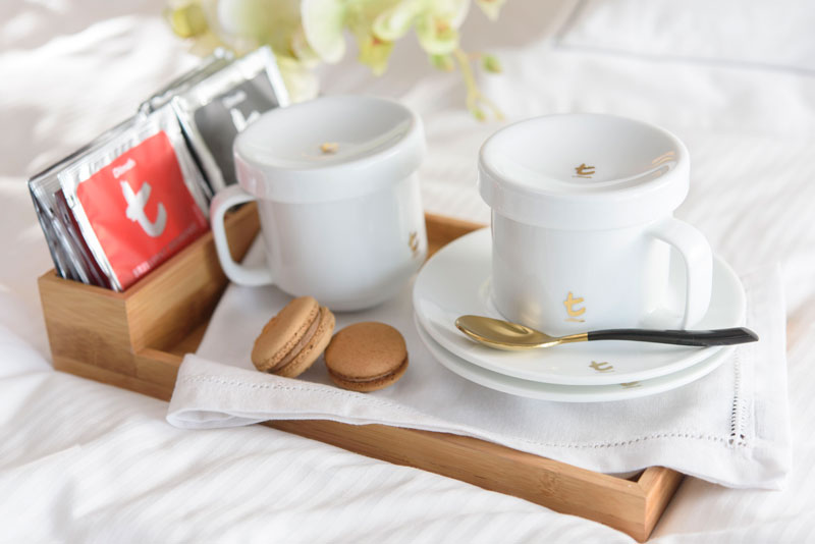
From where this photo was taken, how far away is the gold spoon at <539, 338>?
56.0 cm, roughly.
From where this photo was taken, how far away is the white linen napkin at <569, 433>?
55.4 cm, roughly.
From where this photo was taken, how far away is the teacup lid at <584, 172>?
55.4 cm, roughly.
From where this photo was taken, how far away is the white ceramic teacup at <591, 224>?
53.0 cm, roughly.
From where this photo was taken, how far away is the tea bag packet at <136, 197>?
64.3 cm, roughly.
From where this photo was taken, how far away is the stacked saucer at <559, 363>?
54.9 cm, roughly.
